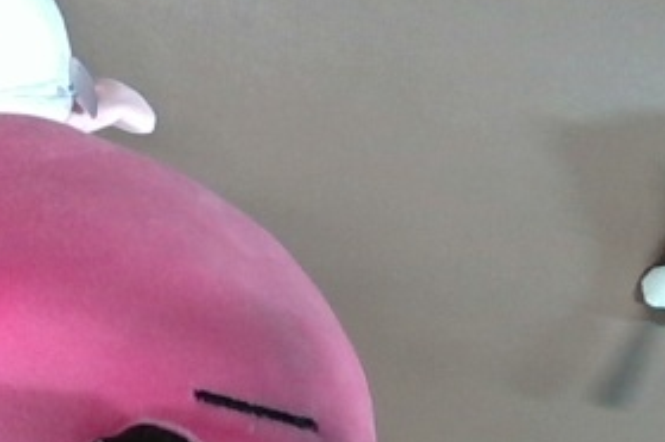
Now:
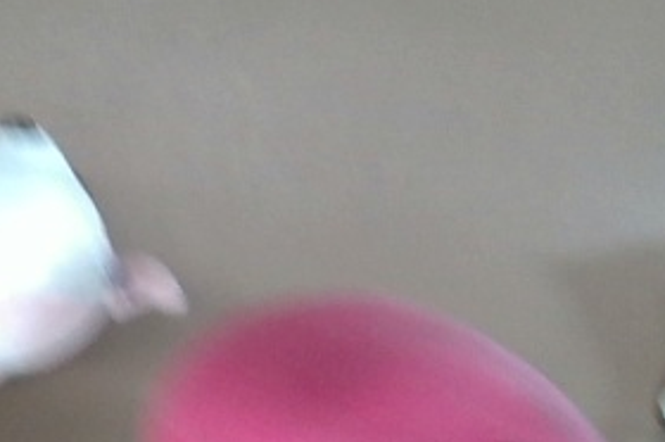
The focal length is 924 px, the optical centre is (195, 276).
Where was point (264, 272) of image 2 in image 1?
[245, 112]
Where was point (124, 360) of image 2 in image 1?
hidden
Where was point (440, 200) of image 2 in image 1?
[439, 47]
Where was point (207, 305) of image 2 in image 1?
[181, 144]
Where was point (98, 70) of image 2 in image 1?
out of view
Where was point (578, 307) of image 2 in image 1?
[570, 174]
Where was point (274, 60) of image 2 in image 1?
out of view
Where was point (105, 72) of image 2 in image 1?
out of view
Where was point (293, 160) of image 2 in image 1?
out of view
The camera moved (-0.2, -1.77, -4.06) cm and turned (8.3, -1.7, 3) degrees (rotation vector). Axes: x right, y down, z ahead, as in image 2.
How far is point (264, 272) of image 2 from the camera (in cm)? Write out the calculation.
Match in image 1: (245, 112)
Lens distortion: small
With the camera's turn undone = (245, 112) rotated by (-8.3, 1.7, -3) degrees = (267, 244)
Disparity in y = 244 - 272 = -28 px
Pixels from centre = 244 - 276 = -32 px
Depth = (focal length × move down - pixels from centre × move ahead) / disparity = (924 × (-1.77) - (-32) × (-4.06)) / (-28) = (-1635.48 - 129.92) / (-28) = -1765.4 / (-28) = 63.1 cm
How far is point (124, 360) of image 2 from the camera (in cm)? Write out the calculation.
Match in image 1: hidden, so can't triangulate
Depth ≈ 60.7 cm
